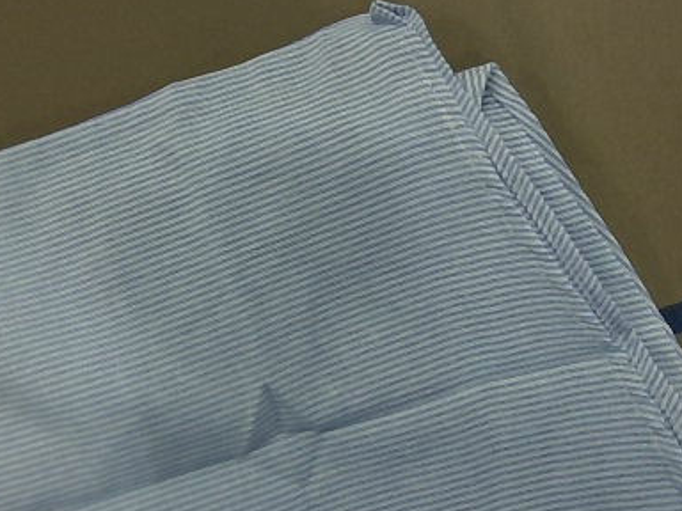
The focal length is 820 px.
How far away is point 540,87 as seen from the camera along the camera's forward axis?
27.8cm

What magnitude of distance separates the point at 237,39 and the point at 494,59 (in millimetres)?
93

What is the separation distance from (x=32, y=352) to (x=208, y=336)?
6.4 cm

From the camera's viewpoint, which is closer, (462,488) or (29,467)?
(462,488)

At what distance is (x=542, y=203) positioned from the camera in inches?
10.78

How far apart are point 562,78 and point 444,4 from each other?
0.049 meters

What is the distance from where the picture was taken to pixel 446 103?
27.9 cm

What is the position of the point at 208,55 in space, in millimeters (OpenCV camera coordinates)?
(-48, -72, 299)

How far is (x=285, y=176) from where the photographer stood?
278 millimetres

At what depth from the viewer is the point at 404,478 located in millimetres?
279

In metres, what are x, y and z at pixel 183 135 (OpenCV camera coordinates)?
(-0.054, -0.041, 0.285)

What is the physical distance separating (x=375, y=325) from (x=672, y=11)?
0.485 feet

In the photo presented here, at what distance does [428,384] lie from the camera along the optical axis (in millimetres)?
282

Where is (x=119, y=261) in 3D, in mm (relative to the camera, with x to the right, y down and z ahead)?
(-76, 2, 290)

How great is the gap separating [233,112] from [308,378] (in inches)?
3.70

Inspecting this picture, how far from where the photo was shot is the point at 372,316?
283mm

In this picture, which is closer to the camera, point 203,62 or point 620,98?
point 620,98

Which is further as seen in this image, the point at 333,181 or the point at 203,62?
the point at 203,62

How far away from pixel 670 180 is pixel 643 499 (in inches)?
4.23

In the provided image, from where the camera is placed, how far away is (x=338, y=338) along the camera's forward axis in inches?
10.93

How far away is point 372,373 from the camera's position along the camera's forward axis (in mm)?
281
